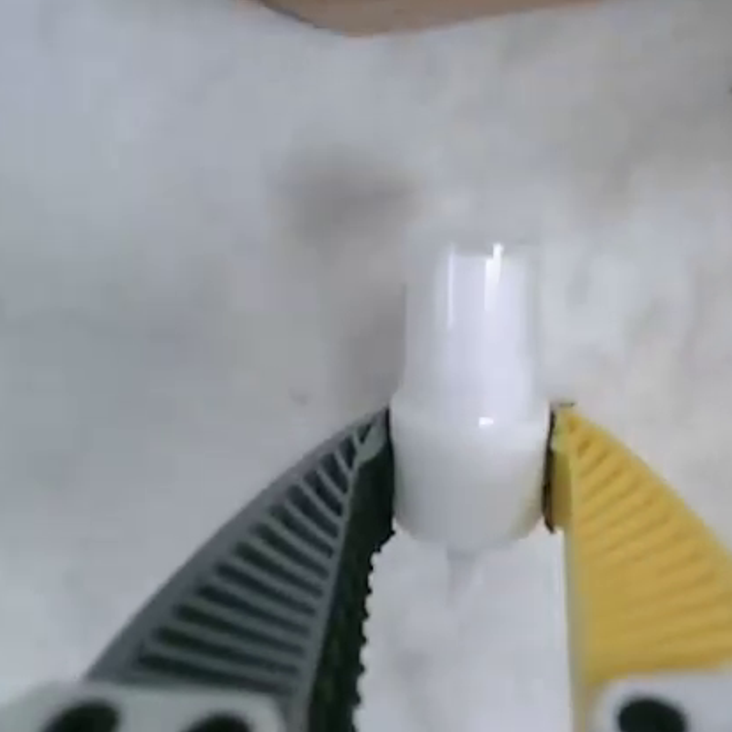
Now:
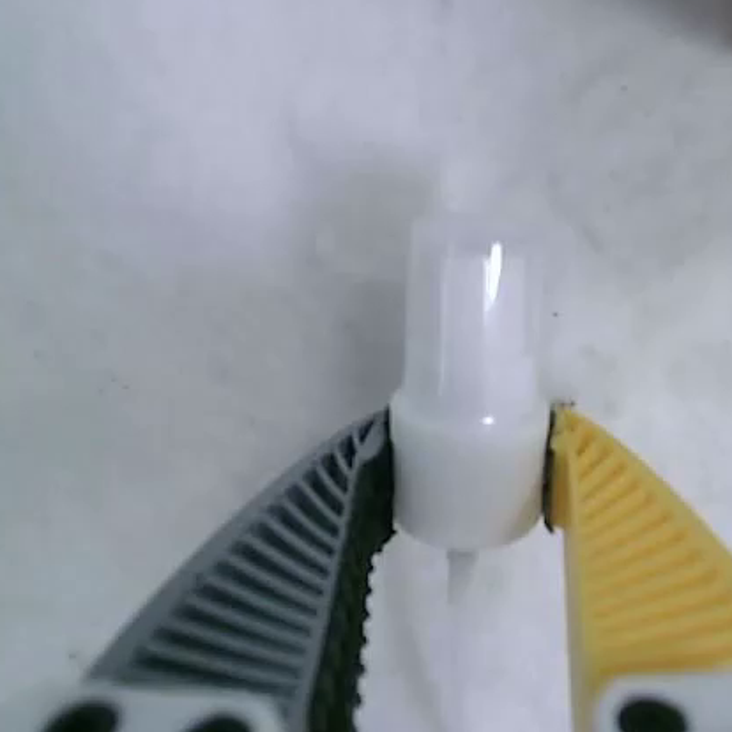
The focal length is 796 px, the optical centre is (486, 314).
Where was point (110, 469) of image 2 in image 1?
out of view
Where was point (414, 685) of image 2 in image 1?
hidden
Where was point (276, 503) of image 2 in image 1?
on the gripper
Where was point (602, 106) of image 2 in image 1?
[246, 112]
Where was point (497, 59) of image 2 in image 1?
[135, 81]
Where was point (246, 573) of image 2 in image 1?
on the gripper
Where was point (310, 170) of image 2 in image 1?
out of view
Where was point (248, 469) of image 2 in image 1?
out of view
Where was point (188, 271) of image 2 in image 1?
out of view
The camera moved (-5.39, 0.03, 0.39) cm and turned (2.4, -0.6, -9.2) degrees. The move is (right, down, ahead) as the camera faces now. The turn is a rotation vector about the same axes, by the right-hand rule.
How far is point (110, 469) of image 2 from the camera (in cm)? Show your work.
Match in image 1: out of view, so can't triangulate
Estimated depth ≈ 14.6 cm
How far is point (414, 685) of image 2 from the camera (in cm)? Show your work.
Match in image 1: hidden, so can't triangulate
Estimated depth ≈ 14.9 cm
